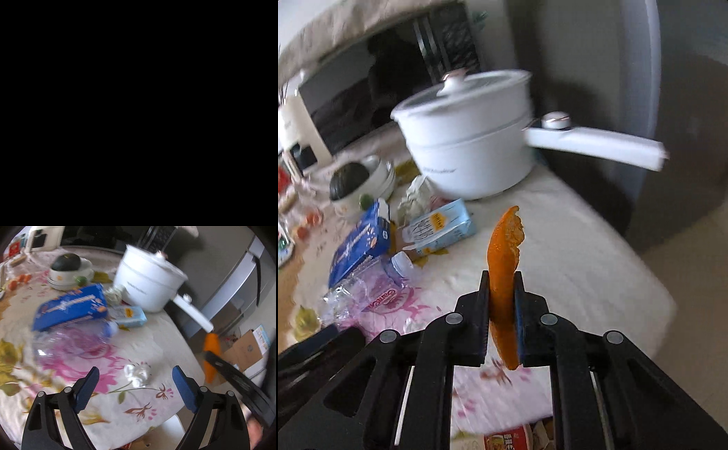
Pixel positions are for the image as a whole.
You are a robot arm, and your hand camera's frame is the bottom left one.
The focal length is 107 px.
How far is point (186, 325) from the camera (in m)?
0.50
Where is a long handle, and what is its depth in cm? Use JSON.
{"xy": [193, 312], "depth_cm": 34.3}
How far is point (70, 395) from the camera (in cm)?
6.4
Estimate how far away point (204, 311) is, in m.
0.40
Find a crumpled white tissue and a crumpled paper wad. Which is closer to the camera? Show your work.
Crumpled white tissue: at (138, 373), depth ≈ 18.8 cm
Crumpled paper wad: at (114, 294), depth ≈ 27.4 cm
Comparison: 18.8 < 27.4
Closer to the camera: crumpled white tissue
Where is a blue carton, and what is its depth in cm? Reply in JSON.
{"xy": [71, 309], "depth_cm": 18.4}
